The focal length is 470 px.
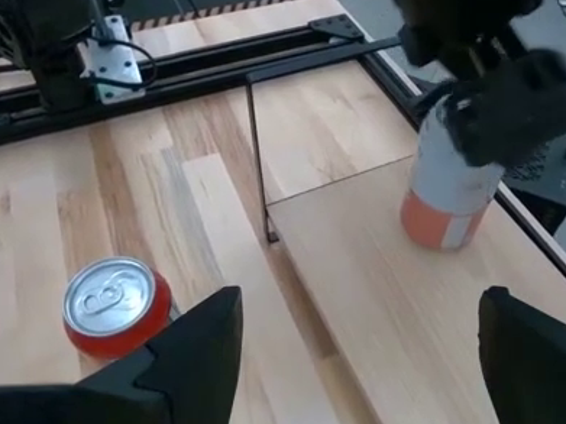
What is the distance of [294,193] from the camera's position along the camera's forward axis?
1.644 ft

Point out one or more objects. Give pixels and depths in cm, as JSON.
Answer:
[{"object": "shelf", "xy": [432, 293], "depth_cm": 36.8}]

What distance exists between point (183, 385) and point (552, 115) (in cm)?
19.4

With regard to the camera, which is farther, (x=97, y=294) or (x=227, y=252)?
(x=227, y=252)

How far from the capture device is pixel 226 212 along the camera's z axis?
1.603 ft

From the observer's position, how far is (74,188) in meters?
0.515

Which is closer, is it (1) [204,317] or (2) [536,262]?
(1) [204,317]

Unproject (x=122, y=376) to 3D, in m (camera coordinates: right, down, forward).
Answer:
(-0.022, 0.023, 0.066)

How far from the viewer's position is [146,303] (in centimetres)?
28.7

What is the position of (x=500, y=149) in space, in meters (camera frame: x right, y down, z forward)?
(0.098, -0.028, 0.205)

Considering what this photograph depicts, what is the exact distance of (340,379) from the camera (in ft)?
1.215

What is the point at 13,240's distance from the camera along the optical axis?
472mm

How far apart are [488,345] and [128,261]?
0.255 m

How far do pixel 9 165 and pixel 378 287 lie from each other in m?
0.426

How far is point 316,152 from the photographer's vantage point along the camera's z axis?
538mm

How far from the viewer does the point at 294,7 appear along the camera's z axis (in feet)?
2.409

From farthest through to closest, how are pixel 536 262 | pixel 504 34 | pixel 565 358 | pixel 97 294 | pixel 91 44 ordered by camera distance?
pixel 91 44 > pixel 536 262 > pixel 97 294 > pixel 504 34 > pixel 565 358

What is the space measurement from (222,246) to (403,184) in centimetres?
18.4
